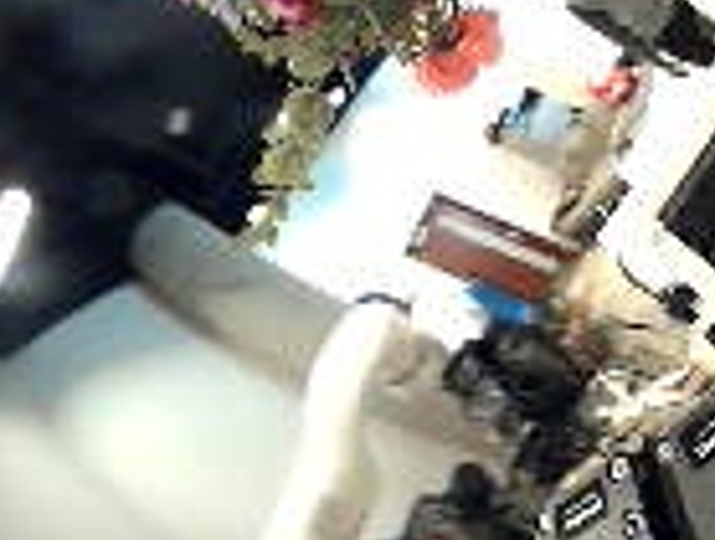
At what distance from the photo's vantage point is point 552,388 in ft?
0.825

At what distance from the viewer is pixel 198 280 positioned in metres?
2.704

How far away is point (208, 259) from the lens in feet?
8.945

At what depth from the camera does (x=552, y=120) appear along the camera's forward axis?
13.378 ft

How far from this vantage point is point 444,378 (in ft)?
1.102

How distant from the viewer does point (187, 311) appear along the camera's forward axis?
2689 mm

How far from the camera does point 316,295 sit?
103.89 inches

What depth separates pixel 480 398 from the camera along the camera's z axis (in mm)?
287
